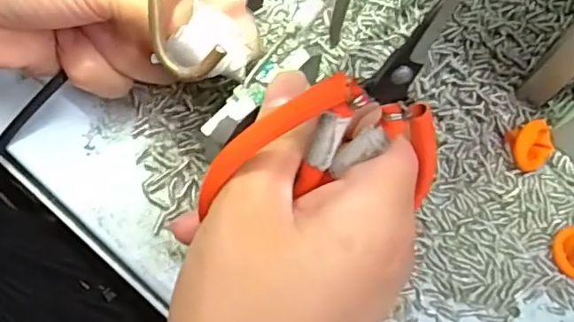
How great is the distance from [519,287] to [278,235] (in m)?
0.12

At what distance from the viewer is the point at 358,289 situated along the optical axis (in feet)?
0.49

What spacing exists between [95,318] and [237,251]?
27.1 centimetres

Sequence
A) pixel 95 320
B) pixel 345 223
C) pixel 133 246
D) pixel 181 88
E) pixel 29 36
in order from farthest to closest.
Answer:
pixel 95 320 > pixel 181 88 > pixel 133 246 > pixel 29 36 > pixel 345 223

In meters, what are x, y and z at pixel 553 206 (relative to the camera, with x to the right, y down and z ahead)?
(0.106, 0.018, 0.223)

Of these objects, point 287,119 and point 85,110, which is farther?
point 85,110

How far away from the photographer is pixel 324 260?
14.3 centimetres

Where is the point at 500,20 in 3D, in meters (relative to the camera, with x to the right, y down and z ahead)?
(0.094, -0.062, 0.248)

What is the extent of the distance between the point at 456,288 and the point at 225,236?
0.10 metres

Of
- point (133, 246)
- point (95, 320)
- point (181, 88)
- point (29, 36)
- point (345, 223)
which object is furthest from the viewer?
point (95, 320)

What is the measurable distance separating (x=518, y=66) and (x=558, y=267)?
3.34 inches

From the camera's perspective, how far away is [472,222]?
0.717ft

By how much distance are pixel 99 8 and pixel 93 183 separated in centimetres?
7.6

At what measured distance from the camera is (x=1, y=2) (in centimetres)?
16.6

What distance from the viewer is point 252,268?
144mm

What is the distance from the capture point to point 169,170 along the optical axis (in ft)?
0.72

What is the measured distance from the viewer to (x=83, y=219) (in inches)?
8.32

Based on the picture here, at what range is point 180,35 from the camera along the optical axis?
0.561 feet

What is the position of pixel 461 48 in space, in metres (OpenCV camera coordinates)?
(0.076, -0.049, 0.243)

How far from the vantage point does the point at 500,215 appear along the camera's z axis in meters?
0.22

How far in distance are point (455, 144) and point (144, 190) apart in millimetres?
125

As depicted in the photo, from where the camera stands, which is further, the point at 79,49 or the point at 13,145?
the point at 13,145

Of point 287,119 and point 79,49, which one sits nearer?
point 287,119
